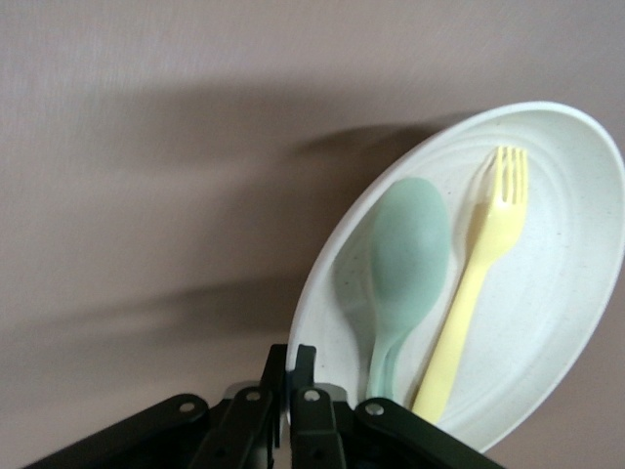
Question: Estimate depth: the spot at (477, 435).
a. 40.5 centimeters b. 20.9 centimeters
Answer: b

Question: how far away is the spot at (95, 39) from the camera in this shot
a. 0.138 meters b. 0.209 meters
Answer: a

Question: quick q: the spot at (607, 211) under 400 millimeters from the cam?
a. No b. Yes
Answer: b

